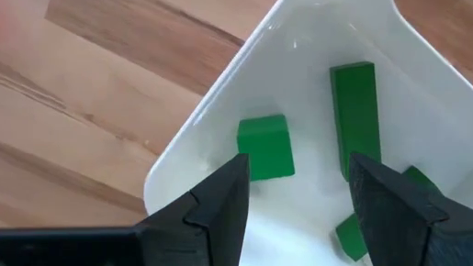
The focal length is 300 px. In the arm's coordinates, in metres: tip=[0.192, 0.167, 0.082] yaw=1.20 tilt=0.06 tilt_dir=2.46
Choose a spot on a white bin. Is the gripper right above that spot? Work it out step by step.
White bin: pixel (277, 67)
Where the gripper would land: (287, 98)
Gap right in the image ≈ -0.006 m
Gap up in the image ≈ 0.021 m
Image right, in the arm's axes = (cos(yaw), sin(yaw)) = (cos(1.20), sin(1.20)) = (0.362, 0.932)
Image up, in the arm's axes = (-sin(yaw), cos(yaw)) = (-0.932, 0.362)
Move = gap right * image right + gap up * image up = -0.006 * (0.362, 0.932) + 0.021 * (-0.932, 0.362) = (-0.022, 0.002) m
Goal = tip + move = (0.192, 0.167) + (-0.022, 0.002) = (0.170, 0.169) m
Distance to move = sqrt((-0.022)^2 + 0.002^2) = 0.022 m
Lined up (within 0.02 m)? 0.022 >= 0.02, so no
